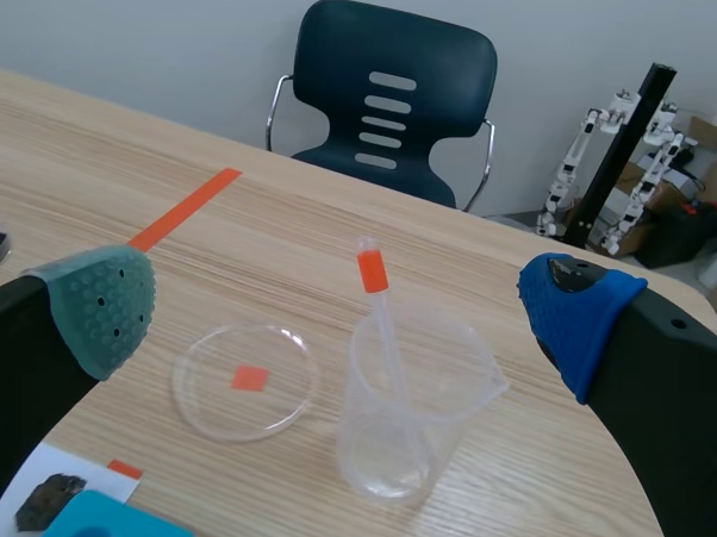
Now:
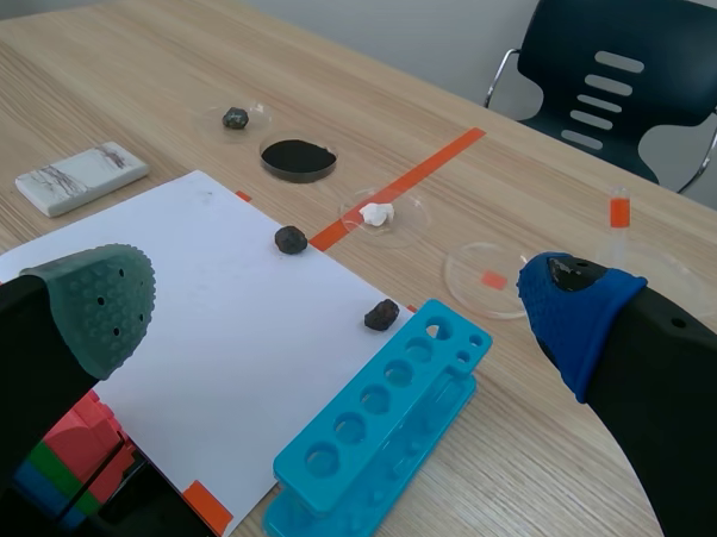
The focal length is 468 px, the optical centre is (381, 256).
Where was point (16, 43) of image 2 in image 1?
out of view
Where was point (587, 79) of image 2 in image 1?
[367, 100]
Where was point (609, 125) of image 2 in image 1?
[398, 143]
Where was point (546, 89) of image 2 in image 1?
[330, 114]
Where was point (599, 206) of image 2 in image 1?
[381, 242]
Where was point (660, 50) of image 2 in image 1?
[426, 67]
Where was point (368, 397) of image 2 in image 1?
out of view
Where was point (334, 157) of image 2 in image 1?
[2, 238]
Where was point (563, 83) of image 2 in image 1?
[345, 107]
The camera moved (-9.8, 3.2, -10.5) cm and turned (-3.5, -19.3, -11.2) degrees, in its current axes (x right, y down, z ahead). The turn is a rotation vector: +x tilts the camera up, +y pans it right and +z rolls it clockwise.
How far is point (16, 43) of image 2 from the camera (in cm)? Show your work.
In image 1: out of view, so can't triangulate
Estimated depth ≈ 65.4 cm
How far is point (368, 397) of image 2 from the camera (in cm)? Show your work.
In image 1: out of view, so can't triangulate
Estimated depth ≈ 26.8 cm
